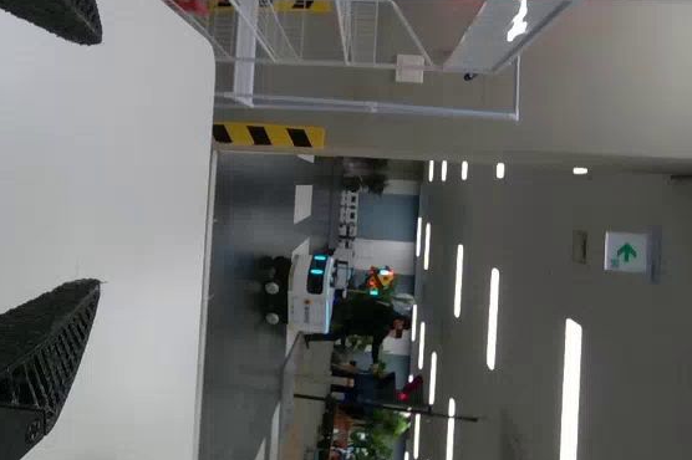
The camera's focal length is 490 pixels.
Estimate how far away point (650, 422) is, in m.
2.818
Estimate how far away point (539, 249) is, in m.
4.703
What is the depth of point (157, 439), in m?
0.530
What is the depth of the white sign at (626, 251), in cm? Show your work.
Physical span ≈ 24.2 cm
Endpoints: (606, 251), (649, 253)
Span in the image = √((649 - 606)² + (253 - 251)²) = 43 px
Distance = focal length × physical span / span in the image = 490 × 24.2 / 43 = 275.8 cm
